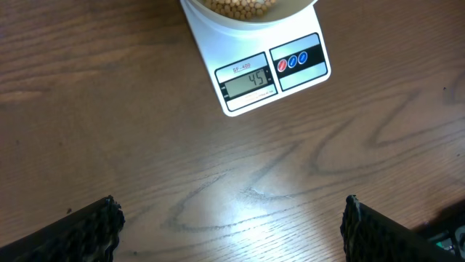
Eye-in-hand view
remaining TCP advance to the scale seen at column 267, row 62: 23 cm
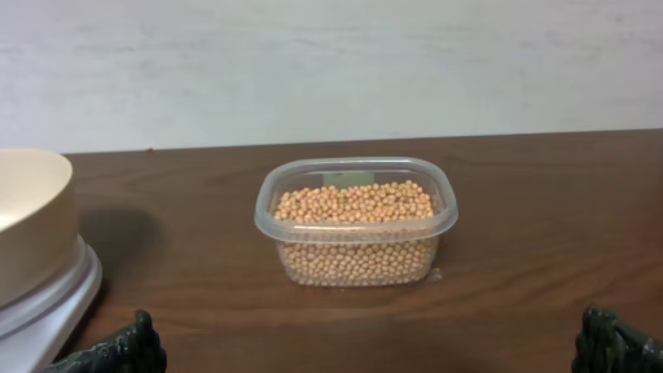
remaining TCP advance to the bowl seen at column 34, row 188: 25 cm
